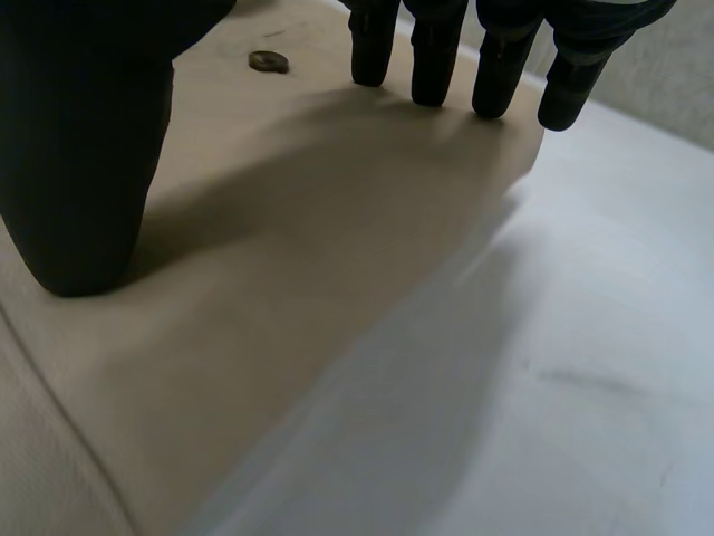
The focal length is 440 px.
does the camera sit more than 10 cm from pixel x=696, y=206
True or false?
true
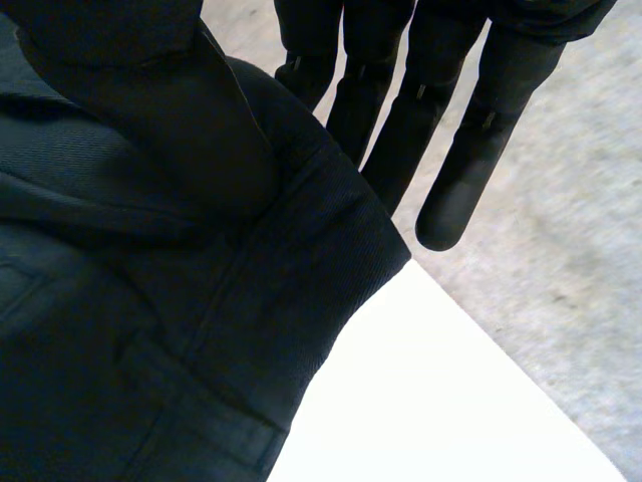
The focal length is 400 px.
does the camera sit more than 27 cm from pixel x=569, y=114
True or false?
true
